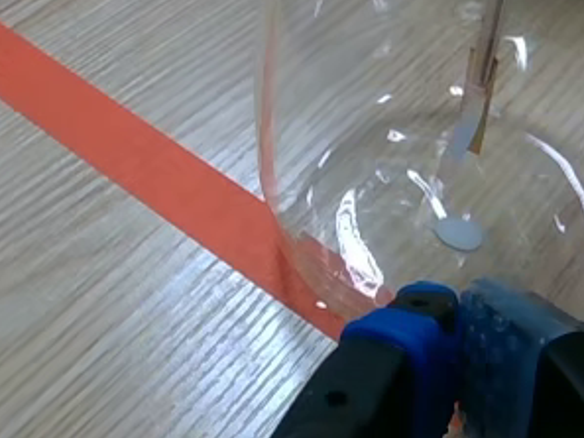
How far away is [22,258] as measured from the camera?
0.197m

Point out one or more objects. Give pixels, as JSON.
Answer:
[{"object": "flask", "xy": [500, 55]}]

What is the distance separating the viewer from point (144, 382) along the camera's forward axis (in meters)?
0.174

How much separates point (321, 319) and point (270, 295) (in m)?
0.014

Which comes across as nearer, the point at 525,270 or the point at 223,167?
the point at 525,270

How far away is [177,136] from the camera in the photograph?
0.219 metres

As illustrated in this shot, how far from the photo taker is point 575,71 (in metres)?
0.223

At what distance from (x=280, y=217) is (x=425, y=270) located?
40mm

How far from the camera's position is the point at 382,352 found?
10.1 centimetres

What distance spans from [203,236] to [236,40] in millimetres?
73

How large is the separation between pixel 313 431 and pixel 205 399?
91 mm

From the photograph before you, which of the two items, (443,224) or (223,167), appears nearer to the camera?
(443,224)

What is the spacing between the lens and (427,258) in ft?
0.598

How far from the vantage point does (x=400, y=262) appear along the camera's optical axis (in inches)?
7.21

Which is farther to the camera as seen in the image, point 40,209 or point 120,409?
point 40,209

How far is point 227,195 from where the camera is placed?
0.205m

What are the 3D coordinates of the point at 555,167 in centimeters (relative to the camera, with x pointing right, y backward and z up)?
(6.9, -19.8, 1.4)

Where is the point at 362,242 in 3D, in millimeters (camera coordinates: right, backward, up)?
(17, -189, -6)
